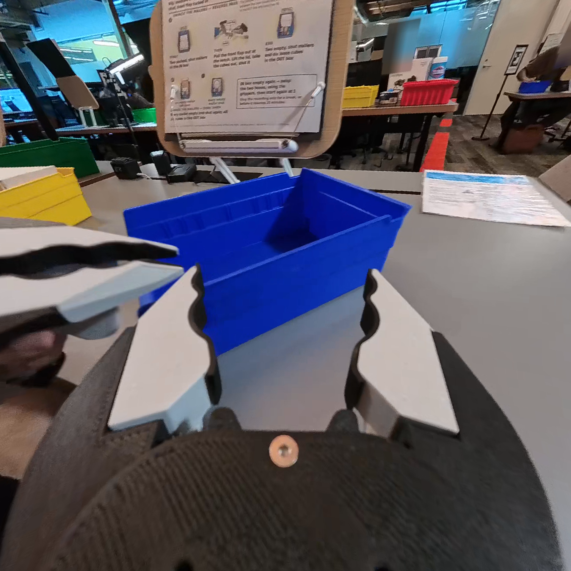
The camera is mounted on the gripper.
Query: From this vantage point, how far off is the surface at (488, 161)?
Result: 305.4 cm
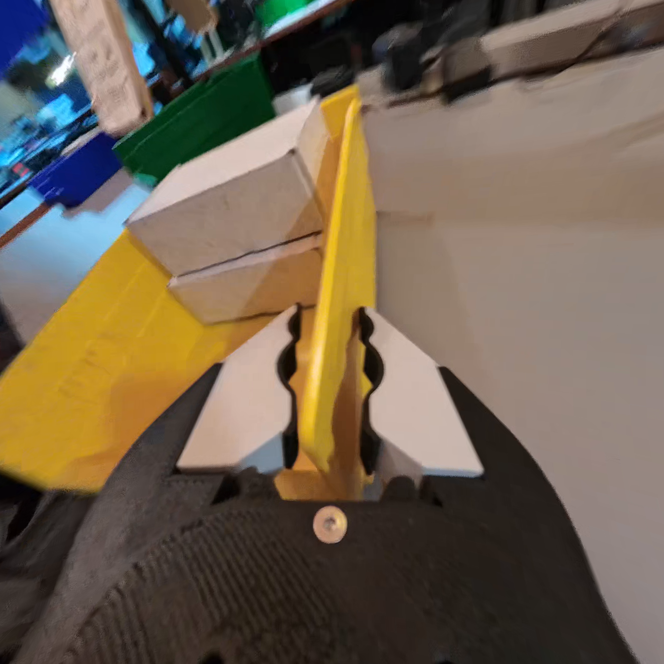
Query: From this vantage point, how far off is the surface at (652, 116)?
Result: 22.5 cm
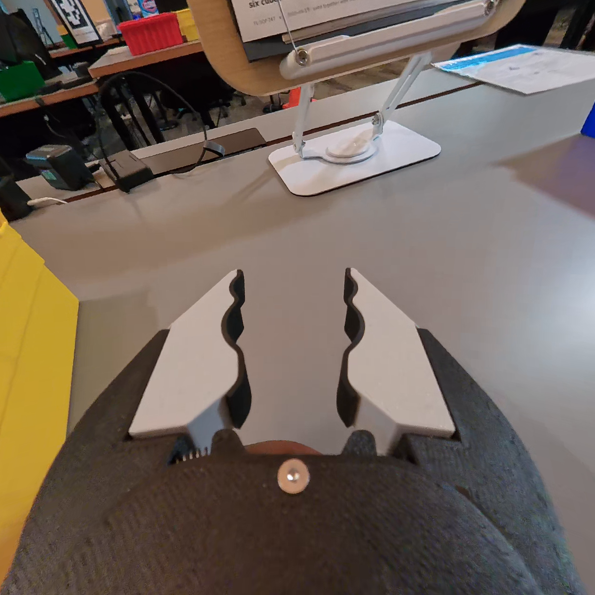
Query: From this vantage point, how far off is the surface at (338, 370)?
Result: 19.4 cm
